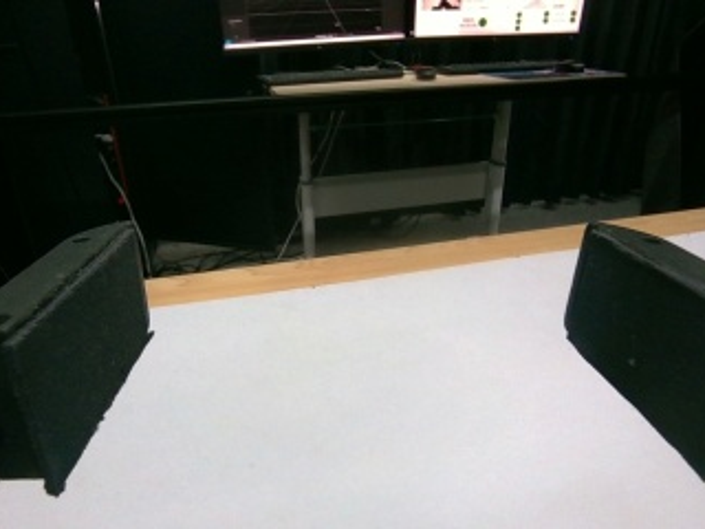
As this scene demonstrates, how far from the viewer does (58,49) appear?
122.3 cm

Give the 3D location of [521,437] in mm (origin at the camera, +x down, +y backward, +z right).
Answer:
(96, -271, 93)

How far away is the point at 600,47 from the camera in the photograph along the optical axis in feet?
8.113

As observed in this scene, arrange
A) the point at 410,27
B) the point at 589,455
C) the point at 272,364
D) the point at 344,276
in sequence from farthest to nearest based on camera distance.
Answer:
the point at 410,27
the point at 344,276
the point at 272,364
the point at 589,455

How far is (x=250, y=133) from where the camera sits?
1.920 meters

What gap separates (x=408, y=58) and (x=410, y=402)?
1.785 m

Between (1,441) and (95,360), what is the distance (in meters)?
0.019

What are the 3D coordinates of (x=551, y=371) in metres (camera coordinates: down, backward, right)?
(0.071, -0.324, 0.131)

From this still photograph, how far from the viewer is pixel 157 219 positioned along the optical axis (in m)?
2.151

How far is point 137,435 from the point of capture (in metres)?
0.270

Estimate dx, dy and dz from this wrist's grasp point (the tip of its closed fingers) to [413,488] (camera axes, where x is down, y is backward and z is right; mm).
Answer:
(109, -128, 27)

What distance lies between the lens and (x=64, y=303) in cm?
7.6

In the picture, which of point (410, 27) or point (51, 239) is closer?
point (51, 239)

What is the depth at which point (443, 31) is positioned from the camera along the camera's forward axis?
1.663 meters

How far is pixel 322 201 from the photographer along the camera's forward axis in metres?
1.774

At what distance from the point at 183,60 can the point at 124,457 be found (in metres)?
1.849

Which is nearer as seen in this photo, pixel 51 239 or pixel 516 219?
pixel 51 239

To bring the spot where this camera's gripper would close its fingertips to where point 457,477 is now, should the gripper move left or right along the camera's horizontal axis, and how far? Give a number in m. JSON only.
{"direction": "right", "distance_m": 0.050}

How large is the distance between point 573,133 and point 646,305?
285.0 centimetres

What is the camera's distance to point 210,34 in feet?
5.709

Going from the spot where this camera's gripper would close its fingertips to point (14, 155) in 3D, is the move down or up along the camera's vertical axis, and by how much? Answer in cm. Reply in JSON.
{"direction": "up", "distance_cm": 29.0}

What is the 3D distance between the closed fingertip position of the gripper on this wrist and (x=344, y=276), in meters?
0.368

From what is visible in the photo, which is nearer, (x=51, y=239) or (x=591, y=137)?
(x=51, y=239)

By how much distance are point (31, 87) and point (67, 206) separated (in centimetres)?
32.7

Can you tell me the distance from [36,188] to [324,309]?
1.234 metres

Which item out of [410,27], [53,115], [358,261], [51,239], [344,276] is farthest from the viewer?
[410,27]

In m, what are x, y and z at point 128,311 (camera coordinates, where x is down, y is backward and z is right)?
(0.010, -0.097, -0.047)
